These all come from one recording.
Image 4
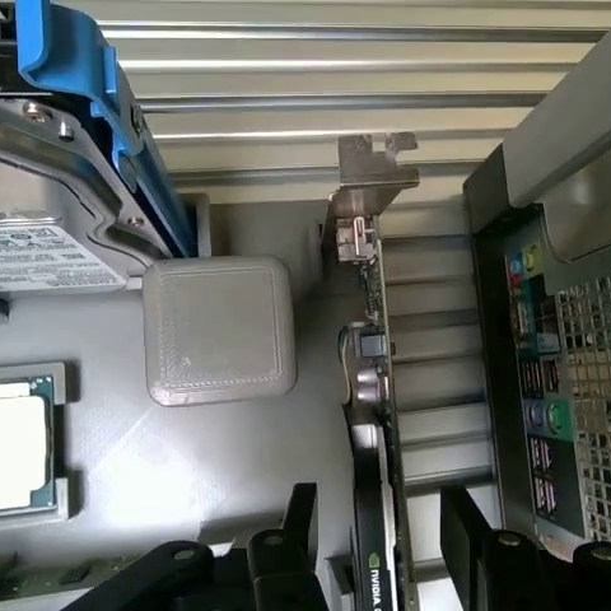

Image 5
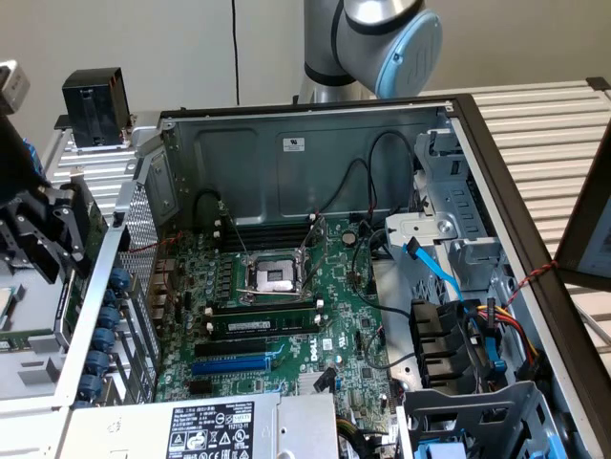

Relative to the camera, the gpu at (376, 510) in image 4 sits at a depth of 15.5 cm.
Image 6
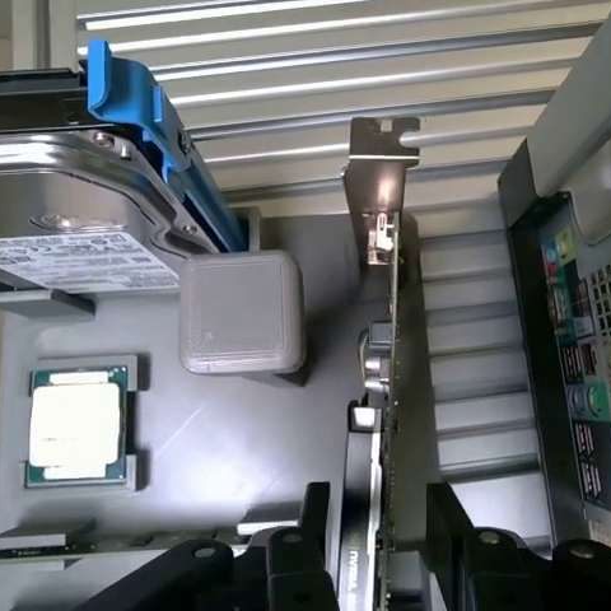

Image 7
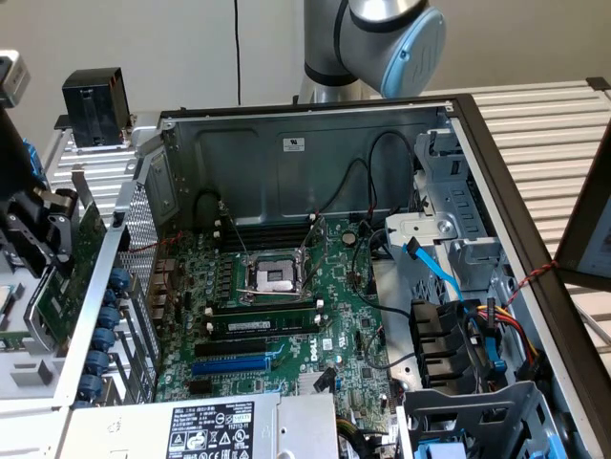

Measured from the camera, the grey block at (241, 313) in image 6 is 11.3 cm away.
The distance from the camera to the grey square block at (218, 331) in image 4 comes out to 9.3 cm.
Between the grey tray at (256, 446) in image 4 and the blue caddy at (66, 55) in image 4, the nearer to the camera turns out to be the blue caddy.
